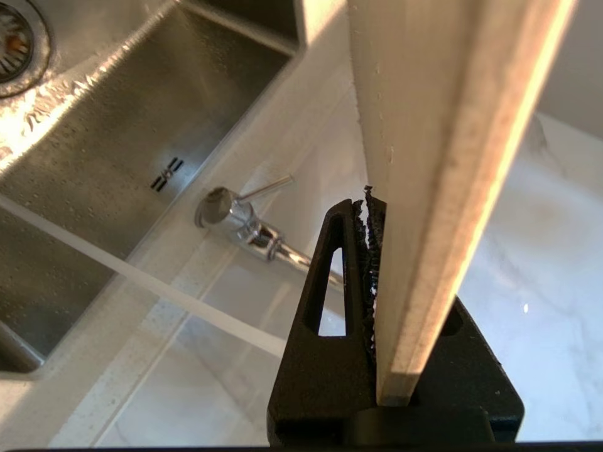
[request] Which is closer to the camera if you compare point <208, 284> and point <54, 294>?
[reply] point <54, 294>
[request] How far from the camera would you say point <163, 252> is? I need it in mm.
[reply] 530
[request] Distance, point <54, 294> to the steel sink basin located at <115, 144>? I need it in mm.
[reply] 199
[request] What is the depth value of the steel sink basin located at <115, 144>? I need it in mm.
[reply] 546
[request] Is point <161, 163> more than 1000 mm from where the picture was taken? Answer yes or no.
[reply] No
